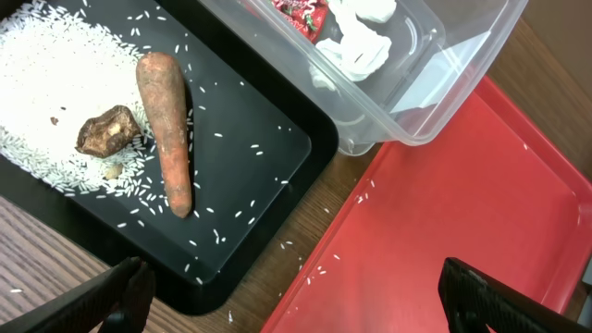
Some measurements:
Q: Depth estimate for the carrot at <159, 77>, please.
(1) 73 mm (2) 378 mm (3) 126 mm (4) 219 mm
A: (4)
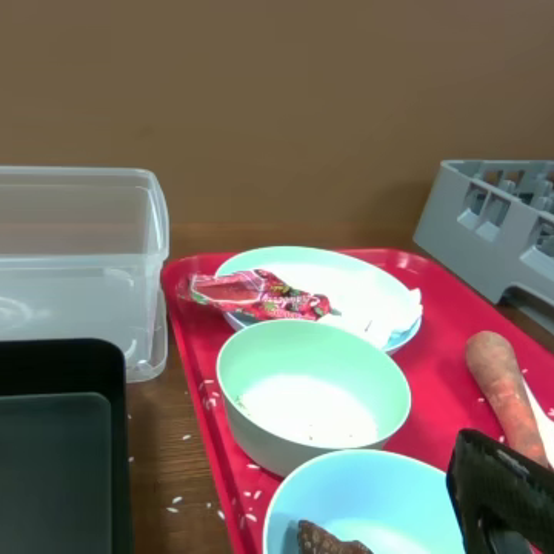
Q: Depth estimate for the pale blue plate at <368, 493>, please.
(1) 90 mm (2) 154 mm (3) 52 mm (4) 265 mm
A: (4)
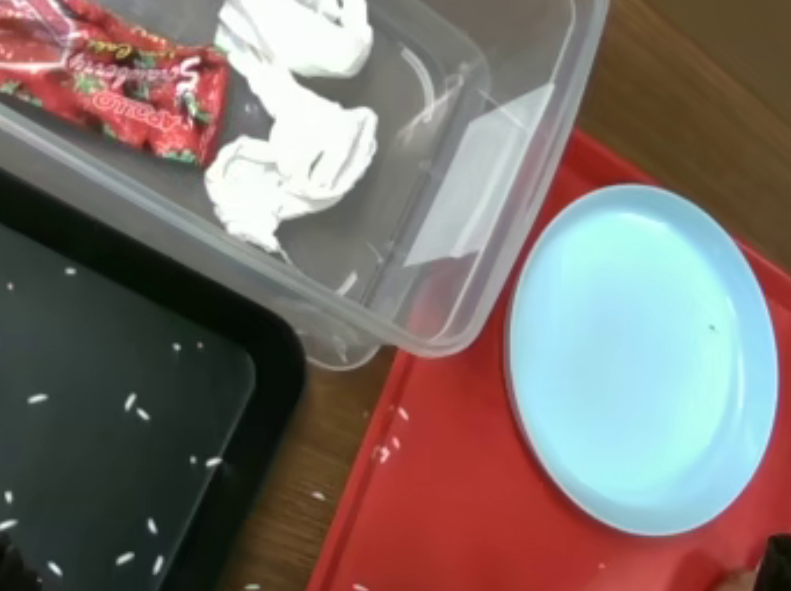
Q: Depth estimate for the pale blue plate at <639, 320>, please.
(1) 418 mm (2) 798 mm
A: (1)
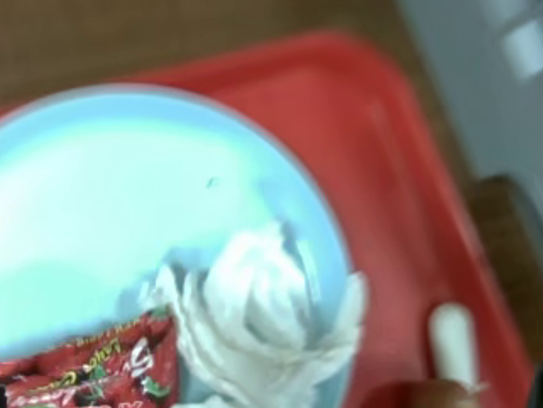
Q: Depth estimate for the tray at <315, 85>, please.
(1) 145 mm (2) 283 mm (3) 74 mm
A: (2)
